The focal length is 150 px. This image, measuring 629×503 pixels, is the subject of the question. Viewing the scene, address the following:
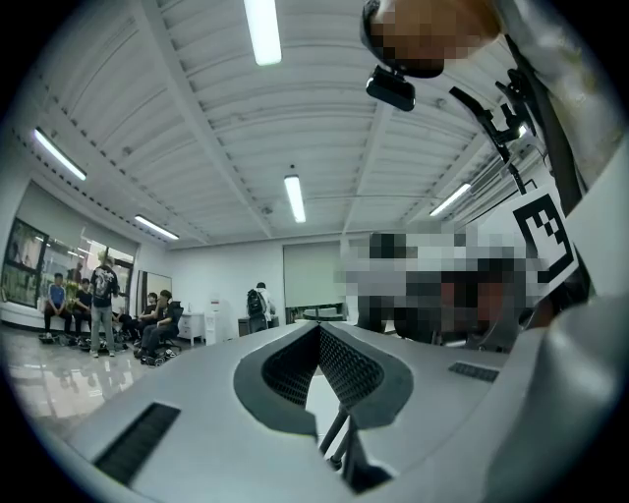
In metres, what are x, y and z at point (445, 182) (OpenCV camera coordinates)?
(2.461, -1.290, 2.172)

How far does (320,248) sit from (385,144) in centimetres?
287.1

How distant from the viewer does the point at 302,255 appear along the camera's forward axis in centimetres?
396.6

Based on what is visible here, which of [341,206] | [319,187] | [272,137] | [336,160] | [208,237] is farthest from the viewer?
[208,237]

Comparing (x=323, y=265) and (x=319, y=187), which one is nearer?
(x=319, y=187)

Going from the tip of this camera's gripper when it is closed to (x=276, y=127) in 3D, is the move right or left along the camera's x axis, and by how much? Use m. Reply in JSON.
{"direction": "left", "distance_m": 0.468}

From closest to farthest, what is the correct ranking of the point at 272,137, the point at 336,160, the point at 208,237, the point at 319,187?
1. the point at 272,137
2. the point at 336,160
3. the point at 319,187
4. the point at 208,237

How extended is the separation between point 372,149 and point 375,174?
28.42 inches

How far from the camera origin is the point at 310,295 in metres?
3.658

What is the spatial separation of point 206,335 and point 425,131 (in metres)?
5.520

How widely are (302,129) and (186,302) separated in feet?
16.309

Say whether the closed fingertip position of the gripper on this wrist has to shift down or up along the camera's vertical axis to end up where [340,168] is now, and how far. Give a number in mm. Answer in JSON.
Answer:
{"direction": "up", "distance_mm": 1299}

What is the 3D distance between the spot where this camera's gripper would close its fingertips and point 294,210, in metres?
2.526

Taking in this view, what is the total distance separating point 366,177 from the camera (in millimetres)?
2060

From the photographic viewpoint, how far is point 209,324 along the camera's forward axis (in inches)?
110.05

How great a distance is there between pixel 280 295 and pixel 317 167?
2927 millimetres

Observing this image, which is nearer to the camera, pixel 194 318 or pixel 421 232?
pixel 194 318

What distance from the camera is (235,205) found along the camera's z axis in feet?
8.784

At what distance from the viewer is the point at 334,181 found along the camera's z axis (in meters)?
2.373

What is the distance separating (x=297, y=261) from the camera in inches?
154.08

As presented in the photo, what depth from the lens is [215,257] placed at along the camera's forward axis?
3775mm

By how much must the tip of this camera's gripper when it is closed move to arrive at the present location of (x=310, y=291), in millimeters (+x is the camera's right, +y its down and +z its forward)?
(-182, 1011, 3579)

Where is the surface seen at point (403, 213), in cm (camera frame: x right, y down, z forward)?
(229.5, -95.3, 357.5)

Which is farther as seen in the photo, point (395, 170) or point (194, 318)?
point (194, 318)

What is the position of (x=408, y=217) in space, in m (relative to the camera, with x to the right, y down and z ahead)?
(2.433, -0.851, 3.560)

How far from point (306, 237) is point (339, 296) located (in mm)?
1809

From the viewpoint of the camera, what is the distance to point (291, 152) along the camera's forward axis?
1.759 m
